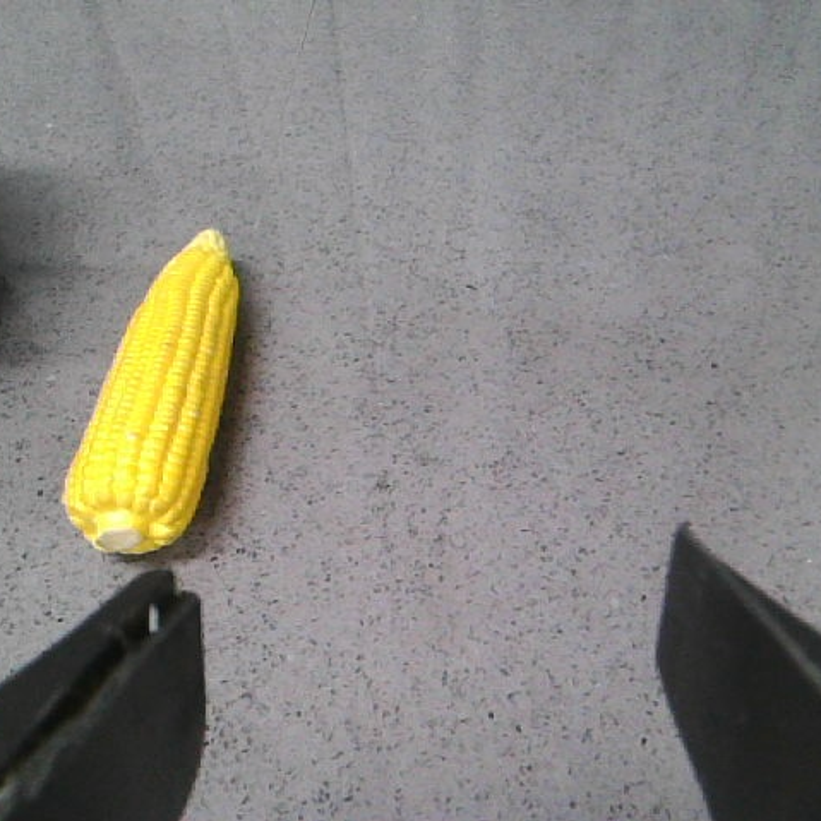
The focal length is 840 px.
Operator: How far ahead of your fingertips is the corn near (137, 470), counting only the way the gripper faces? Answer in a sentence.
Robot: Along the tool axis, the corn near (137, 470) sits beyond the tool tip by 18.2 centimeters.
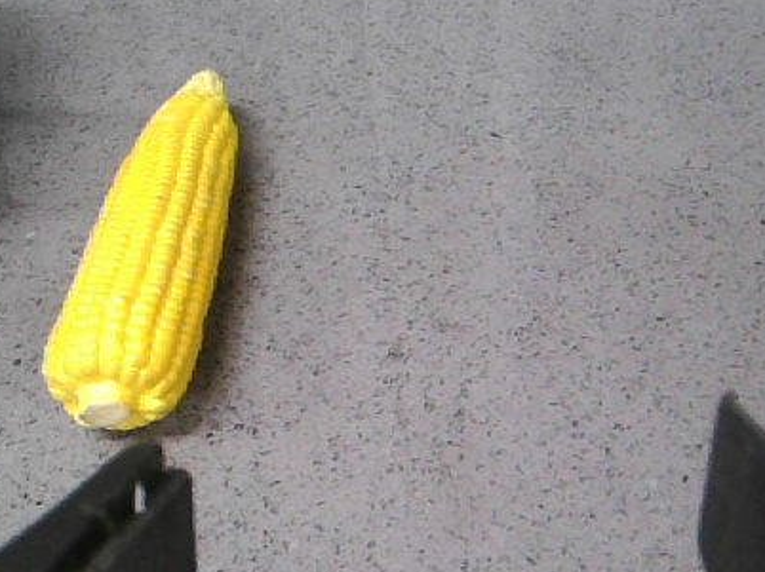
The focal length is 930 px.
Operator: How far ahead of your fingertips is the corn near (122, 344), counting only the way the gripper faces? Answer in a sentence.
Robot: Along the tool axis, the corn near (122, 344) sits beyond the tool tip by 18.0 centimeters.
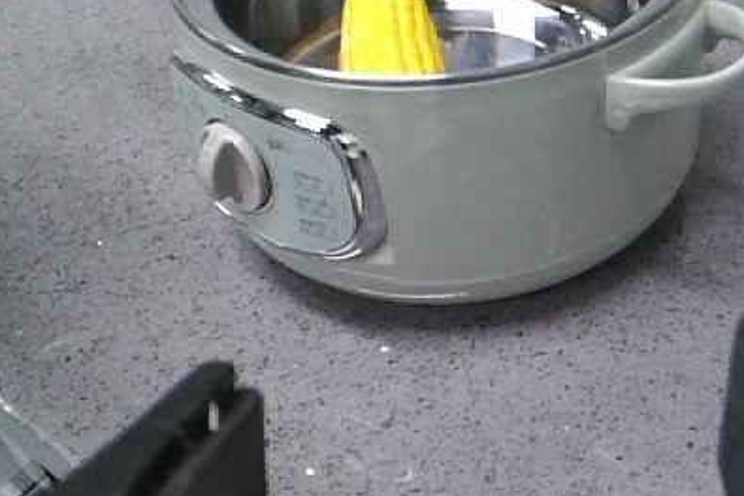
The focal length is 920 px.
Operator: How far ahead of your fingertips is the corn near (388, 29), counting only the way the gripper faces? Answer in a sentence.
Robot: Along the tool axis, the corn near (388, 29) sits beyond the tool tip by 33.0 centimeters.
